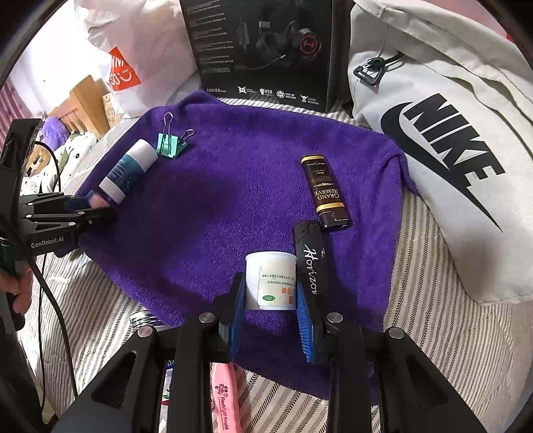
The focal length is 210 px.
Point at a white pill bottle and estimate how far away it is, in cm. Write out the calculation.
Pixel: (270, 279)
Edges: (270, 251), (270, 310)
Span in the image = 310 - 251 = 59 px
True span ≈ 3.2 cm
Distance from the camera = focal length × true span / span in the image = 210 × 3.2 / 59 = 11.4 cm
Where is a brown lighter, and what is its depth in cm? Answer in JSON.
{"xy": [324, 193], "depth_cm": 16.2}
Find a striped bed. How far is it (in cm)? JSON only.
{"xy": [433, 316], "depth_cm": 11.7}
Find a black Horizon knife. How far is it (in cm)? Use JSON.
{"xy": [311, 263], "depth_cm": 13.4}
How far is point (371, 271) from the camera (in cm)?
11.7
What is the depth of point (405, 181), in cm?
16.6
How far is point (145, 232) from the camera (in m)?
0.171
